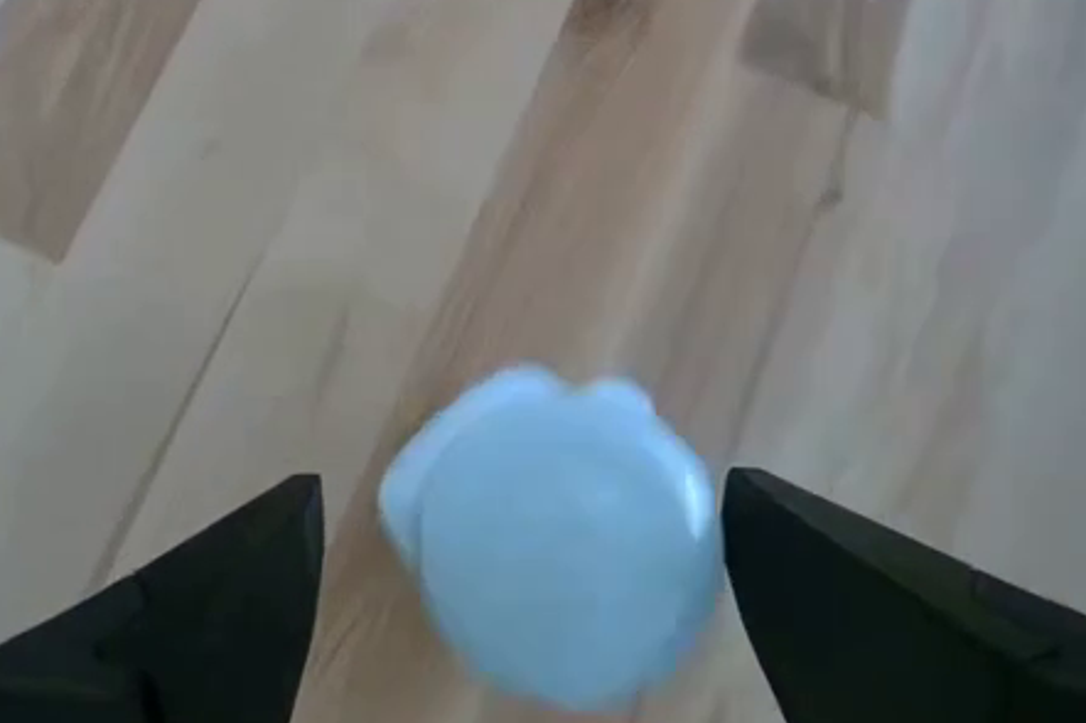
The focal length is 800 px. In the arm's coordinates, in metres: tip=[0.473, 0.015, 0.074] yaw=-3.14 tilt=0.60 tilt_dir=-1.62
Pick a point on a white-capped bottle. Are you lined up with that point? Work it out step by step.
White-capped bottle: at (551, 537)
Where the gripper would land if lowered straight down: (529, 509)
Offset right in the image ≈ 0.001 m
Offset up in the image ≈ -0.004 m
Image right, in the arm's axes = (cos(yaw), sin(yaw)) = (cos(-3.14), sin(-3.14)) = (-1.000, -0.002)
Image up, in the arm's axes = (-sin(yaw), cos(yaw)) = (0.002, -1.000)
Move = offset right · image right + offset up · image up = 0.001 · (-1.000, -0.002) + (-0.004) · (0.002, -1.000) = (-0.001, 0.004) m
Target = tip + move = (0.473, 0.015) + (-0.001, 0.004) = (0.472, 0.019) m
Distance to move = √((-0.001)² + 0.004²) = 0.004 m
Lined up (within 0.02 m)? 0.004 < 0.02, so yes
